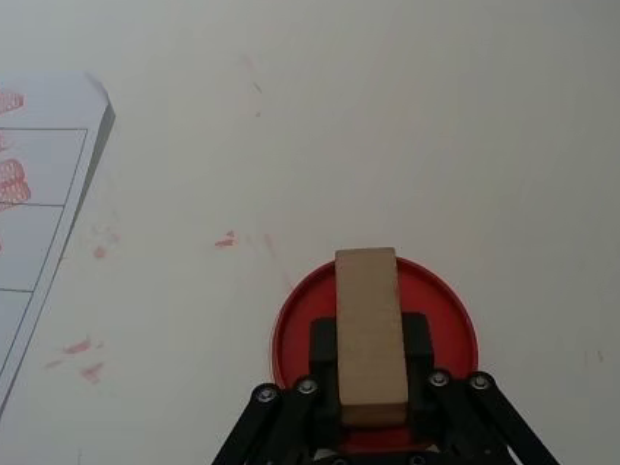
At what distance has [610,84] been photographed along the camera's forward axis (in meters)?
0.266

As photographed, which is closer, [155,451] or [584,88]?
[155,451]

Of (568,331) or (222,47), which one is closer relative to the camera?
(568,331)

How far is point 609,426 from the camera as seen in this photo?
0.185 meters

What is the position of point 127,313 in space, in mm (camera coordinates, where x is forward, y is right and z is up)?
(205, -62, -27)

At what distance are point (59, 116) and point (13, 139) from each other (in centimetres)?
1.9

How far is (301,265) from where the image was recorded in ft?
0.702

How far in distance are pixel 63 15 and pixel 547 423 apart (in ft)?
0.872

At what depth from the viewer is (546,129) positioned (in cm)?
25.0

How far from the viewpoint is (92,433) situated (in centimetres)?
18.4

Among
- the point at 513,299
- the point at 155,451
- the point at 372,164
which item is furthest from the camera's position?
the point at 372,164

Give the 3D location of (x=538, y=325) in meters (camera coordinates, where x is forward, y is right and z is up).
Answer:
(0.203, 0.082, -0.033)

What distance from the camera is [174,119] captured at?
9.70 inches

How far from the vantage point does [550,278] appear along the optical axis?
0.701 ft

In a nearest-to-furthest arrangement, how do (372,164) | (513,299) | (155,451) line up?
1. (155,451)
2. (513,299)
3. (372,164)

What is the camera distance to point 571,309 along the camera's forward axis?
20.7 centimetres

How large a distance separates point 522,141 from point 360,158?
0.074 metres

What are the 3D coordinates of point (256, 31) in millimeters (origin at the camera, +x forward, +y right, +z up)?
(272, -25, 97)

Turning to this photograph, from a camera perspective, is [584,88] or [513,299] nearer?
[513,299]

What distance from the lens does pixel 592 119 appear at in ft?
0.833

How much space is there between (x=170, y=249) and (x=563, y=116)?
18.3cm

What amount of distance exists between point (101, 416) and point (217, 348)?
39mm

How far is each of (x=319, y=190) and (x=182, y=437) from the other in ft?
0.335
